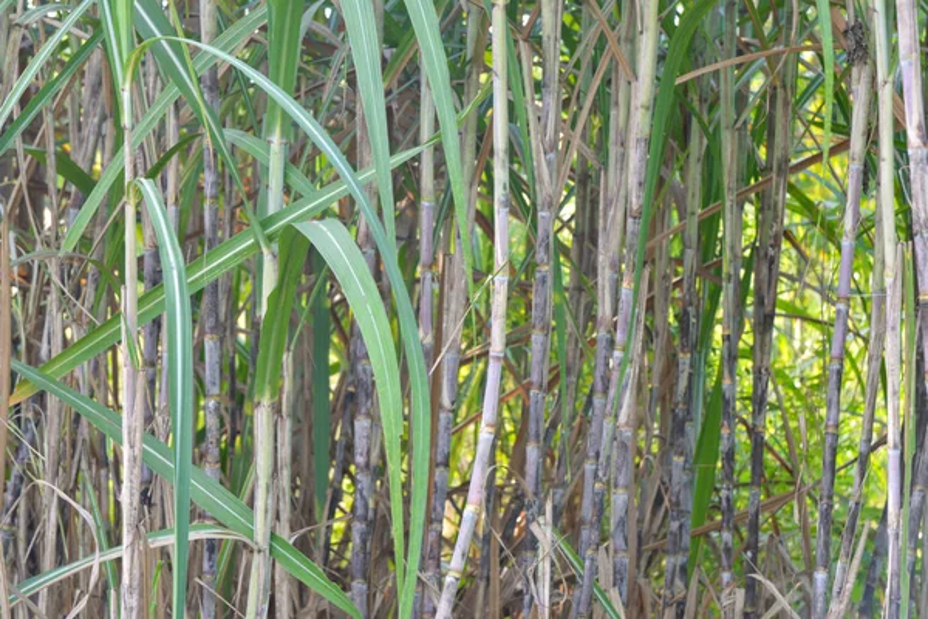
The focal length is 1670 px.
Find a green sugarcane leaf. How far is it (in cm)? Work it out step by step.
Position in the image: (177, 379)
Edges: (152, 181), (183, 605)
Size in the image = sqrt((183 - 152)^2 + (605 - 181)^2) = 425 px
Real size: about 83.5 cm
Distance from the camera = focal length * real size / size in the image = 1670 * 83.5 / 425 = 328.1 cm
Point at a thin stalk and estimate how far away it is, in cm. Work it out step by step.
Position in the image: (450, 325)
Edges: (427, 618), (478, 10)
Size in the image = sqrt((478 - 427)^2 + (618 - 10)^2) = 610 px
Real size: about 156.2 cm
Distance from the camera = focal length * real size / size in the image = 1670 * 156.2 / 610 = 427.6 cm
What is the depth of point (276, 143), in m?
3.674
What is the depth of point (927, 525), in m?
4.281
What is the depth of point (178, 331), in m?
3.283
